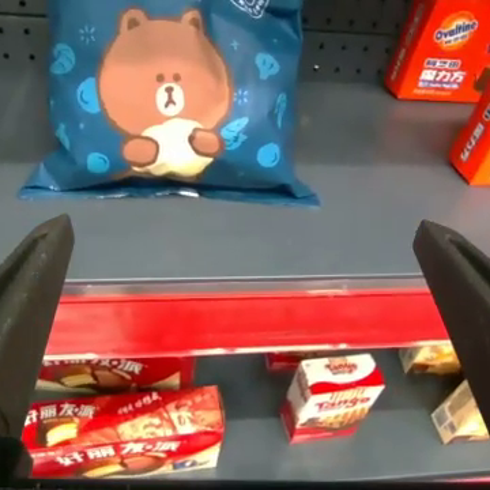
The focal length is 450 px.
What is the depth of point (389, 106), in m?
0.49
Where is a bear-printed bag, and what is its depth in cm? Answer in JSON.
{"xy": [173, 68], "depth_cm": 27.5}
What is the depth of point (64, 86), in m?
0.28
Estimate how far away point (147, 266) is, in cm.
28.5
